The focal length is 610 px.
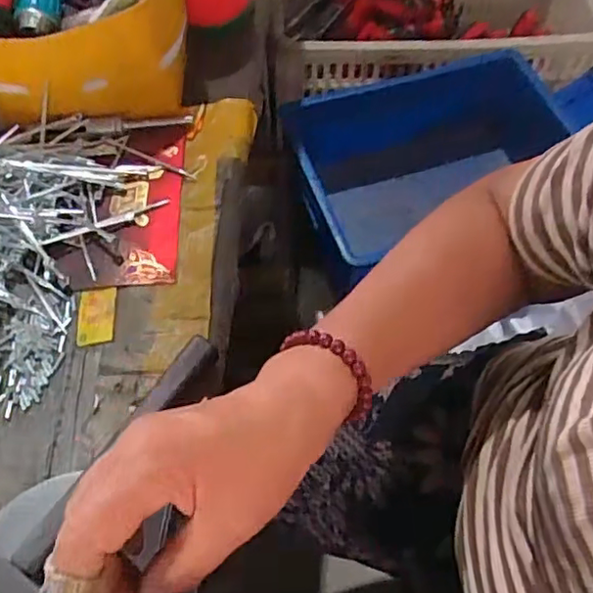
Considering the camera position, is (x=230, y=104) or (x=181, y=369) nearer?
(x=181, y=369)

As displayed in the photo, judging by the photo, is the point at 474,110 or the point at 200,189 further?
the point at 474,110

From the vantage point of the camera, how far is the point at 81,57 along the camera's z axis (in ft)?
1.51

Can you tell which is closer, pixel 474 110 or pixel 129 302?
pixel 129 302

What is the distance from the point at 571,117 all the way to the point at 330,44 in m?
0.47

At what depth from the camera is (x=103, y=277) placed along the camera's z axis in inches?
16.97

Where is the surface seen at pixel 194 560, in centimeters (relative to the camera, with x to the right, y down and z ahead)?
(-4.6, 11.8, 27.0)

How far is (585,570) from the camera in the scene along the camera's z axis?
0.31m

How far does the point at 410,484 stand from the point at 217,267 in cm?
23.6

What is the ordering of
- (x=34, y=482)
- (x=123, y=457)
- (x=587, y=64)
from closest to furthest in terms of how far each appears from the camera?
(x=123, y=457), (x=34, y=482), (x=587, y=64)

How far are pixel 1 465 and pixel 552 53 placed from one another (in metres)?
1.06

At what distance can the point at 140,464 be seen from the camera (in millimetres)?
254

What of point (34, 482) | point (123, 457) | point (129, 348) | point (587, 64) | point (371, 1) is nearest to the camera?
point (123, 457)

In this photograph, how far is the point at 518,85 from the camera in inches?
42.60

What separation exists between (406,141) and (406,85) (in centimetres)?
10.8

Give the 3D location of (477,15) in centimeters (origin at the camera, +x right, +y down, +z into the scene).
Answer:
(43.0, -67.0, 147.3)

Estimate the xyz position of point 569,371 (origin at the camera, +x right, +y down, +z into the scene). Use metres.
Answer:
(0.160, 0.044, 0.359)

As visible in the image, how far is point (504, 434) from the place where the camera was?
44.7 centimetres

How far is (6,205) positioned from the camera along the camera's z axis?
451 millimetres

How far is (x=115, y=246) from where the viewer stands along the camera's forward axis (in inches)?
17.43

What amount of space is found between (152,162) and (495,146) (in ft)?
2.72

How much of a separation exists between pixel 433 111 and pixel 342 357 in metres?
0.85

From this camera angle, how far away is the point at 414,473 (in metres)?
0.50
